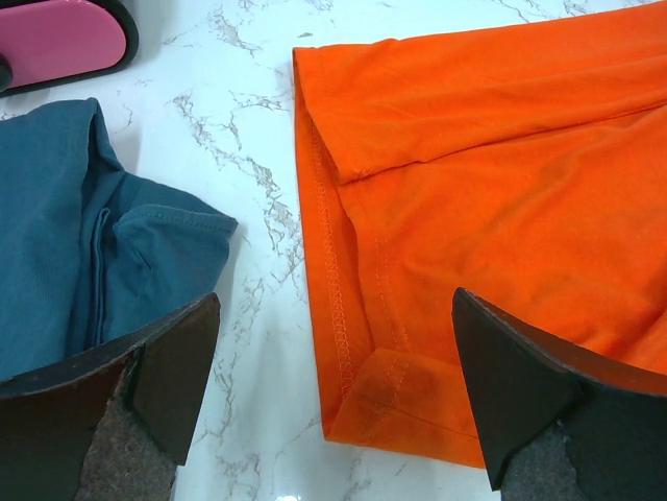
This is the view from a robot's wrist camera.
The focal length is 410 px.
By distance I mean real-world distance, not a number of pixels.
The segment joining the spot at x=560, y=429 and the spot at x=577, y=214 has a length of 19 centimetres.
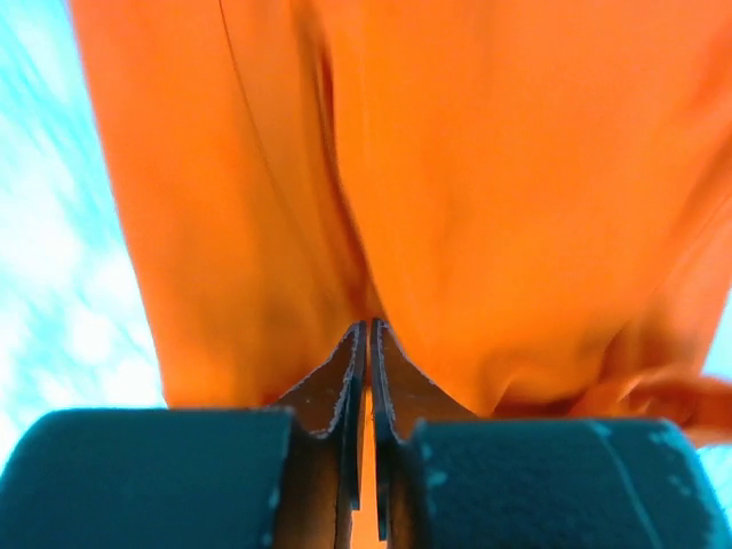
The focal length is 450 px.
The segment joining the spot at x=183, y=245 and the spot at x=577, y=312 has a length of 16 centimetres.
